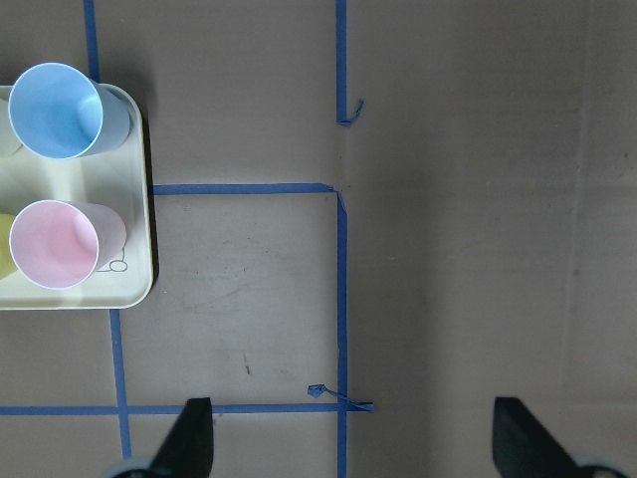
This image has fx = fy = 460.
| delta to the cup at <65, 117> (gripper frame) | left by 26 cm, up by 14 cm and forward by 29 cm |
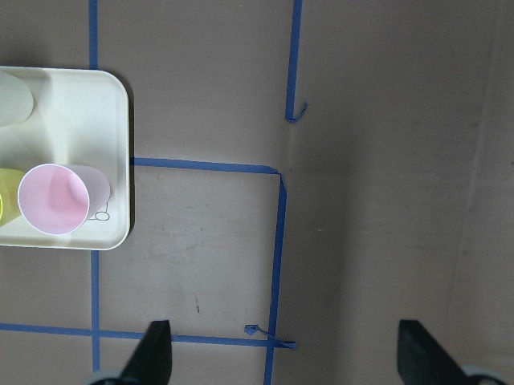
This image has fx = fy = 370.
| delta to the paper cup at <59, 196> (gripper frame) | left by 26 cm, up by 2 cm and forward by 30 cm |
